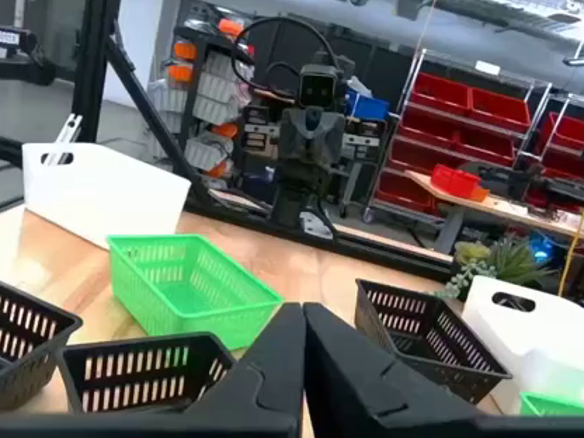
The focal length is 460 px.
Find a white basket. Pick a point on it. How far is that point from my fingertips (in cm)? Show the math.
Where the fingertips would meet: pixel (299, 321), depth ≈ 10.9 cm
White basket: pixel (105, 195), depth ≈ 50.8 cm
Forward = object depth - fingertip depth = 50.8 - 10.9 = 39.9 cm
Right of the fingertips ≈ -17.6 cm
Down from the fingertips ≈ -7.2 cm
Total distance = √(forward² + right² + down²) = √(39.9² + (-17.6)² + (-7.2)²) = 44.2 cm
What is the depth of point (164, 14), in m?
3.868
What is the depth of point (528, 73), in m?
4.039
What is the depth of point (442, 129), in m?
3.844
